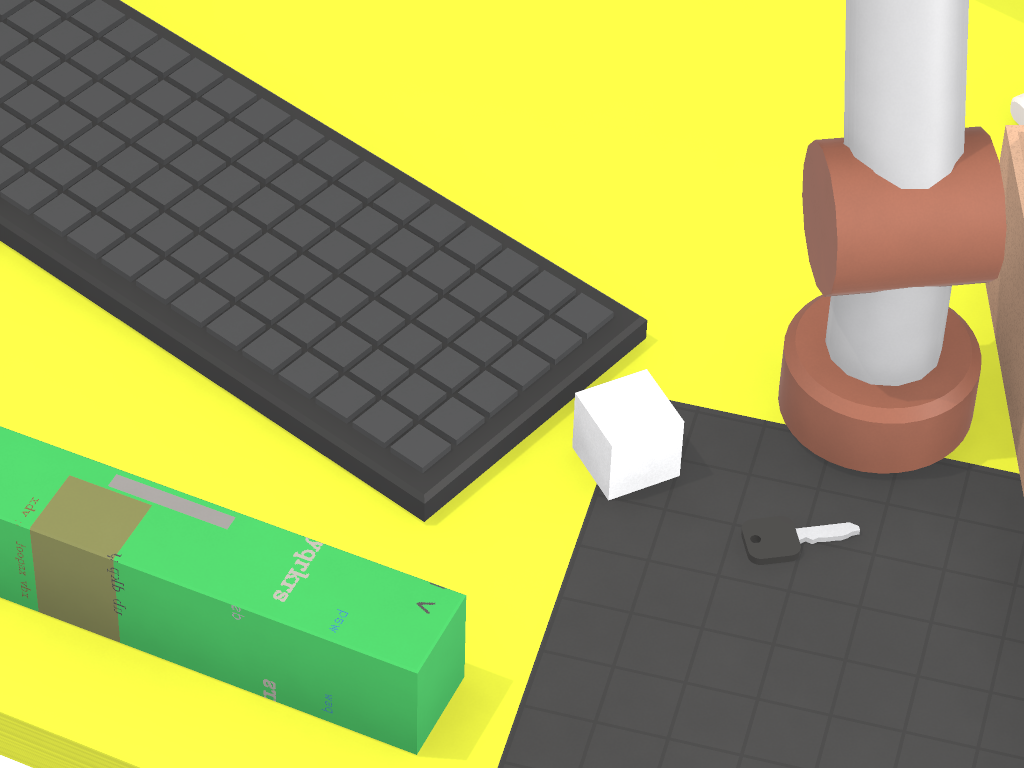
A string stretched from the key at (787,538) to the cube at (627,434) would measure 0.07 metres.
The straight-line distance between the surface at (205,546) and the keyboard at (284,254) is 0.18 metres.
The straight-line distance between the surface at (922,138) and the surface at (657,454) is 0.16 metres.
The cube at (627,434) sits 1.29 metres from the camera.
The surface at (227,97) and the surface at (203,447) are 0.18 metres apart.
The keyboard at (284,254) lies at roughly 1.38 metres from the camera.
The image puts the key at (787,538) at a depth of 1.30 metres.
